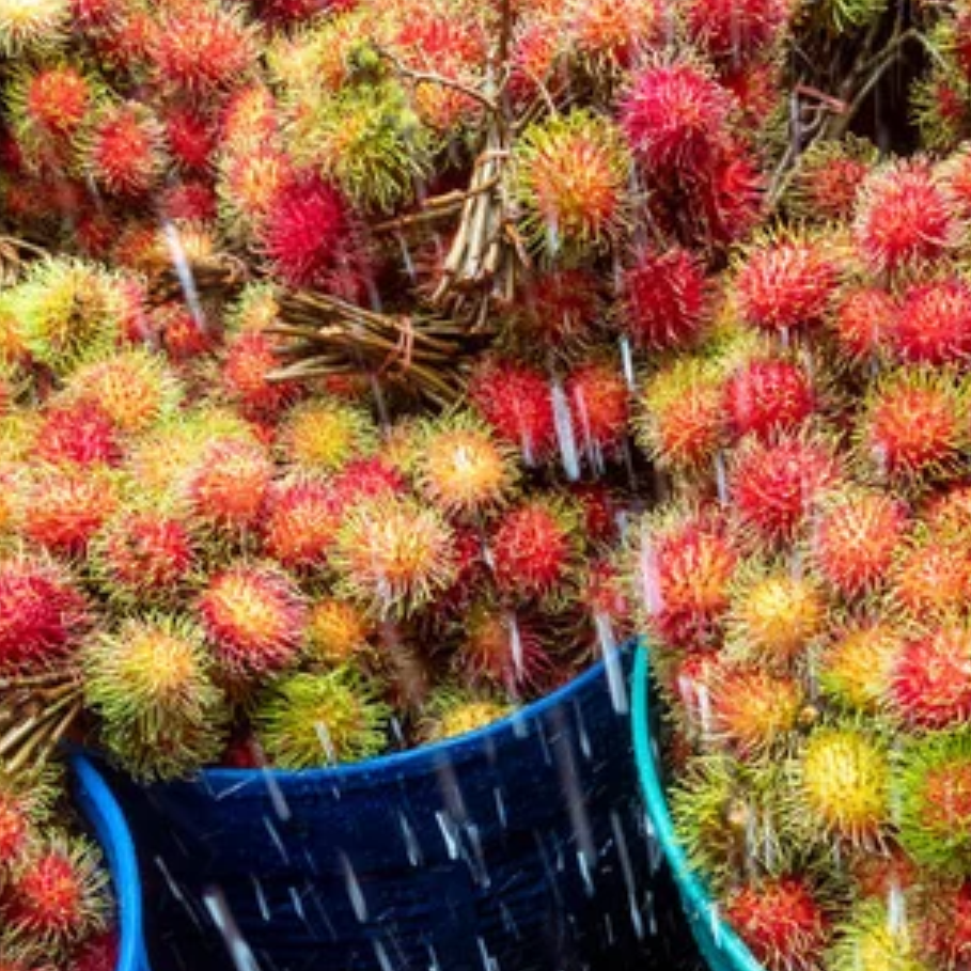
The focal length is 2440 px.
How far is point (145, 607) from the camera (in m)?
0.98
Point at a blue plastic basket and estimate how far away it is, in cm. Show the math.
Pixel: (402, 889)
Edge pixels: (165, 953), (639, 825)
Size in the image = sqrt((639 - 165)**2 + (953 - 825)**2) = 491 px
True size ~ 21.2 cm
Depth = focal length * true size / size in the image = 2440 * 21.2 / 491 = 105.4 cm
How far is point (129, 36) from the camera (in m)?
1.17
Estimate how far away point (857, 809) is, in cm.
82.0
